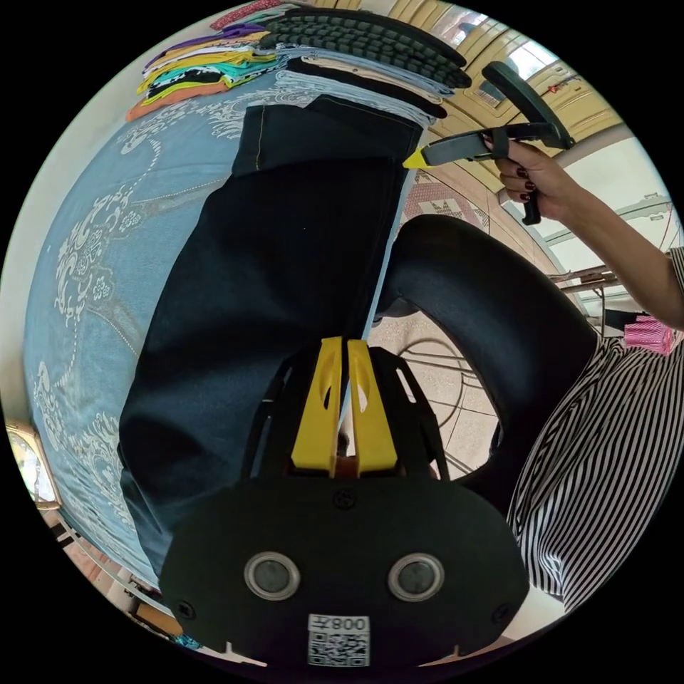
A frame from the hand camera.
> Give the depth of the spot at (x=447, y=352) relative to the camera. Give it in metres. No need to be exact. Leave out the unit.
0.93
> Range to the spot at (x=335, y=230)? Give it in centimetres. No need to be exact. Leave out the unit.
22
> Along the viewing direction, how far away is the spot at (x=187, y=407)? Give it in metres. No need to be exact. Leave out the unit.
0.19
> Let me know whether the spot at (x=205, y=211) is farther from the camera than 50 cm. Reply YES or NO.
NO
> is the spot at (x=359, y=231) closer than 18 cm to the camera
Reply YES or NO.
NO
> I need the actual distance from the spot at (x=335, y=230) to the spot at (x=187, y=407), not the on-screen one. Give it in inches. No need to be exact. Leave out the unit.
11
